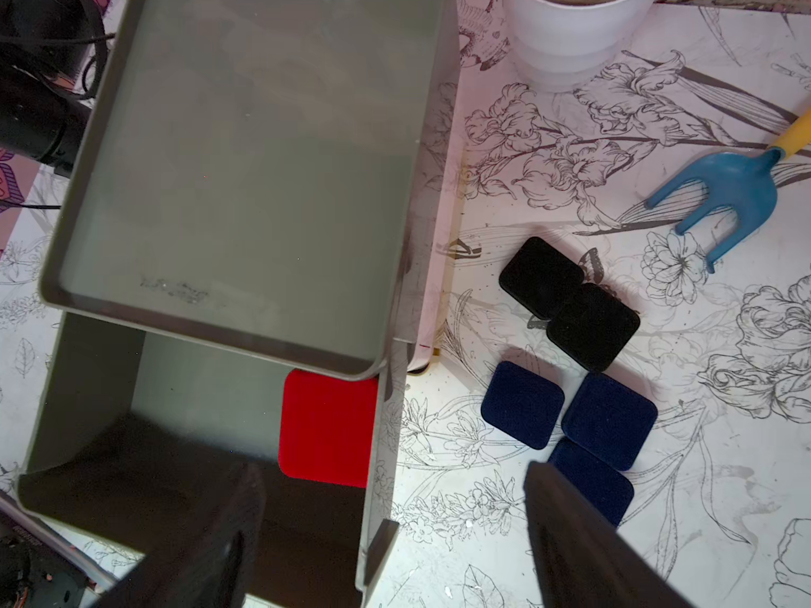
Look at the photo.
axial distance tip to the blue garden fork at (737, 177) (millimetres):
252
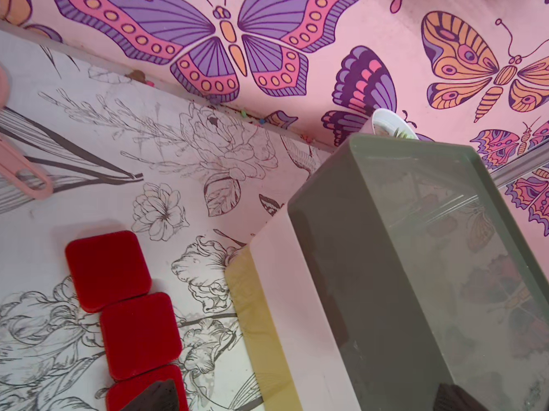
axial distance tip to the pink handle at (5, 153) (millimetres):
186
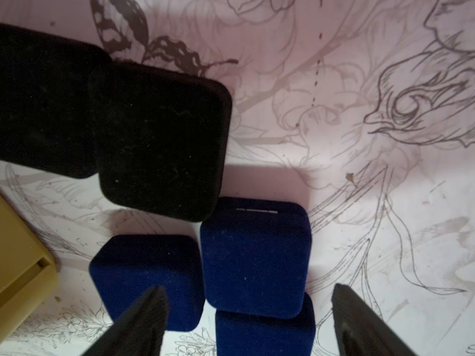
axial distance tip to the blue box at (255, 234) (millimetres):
19
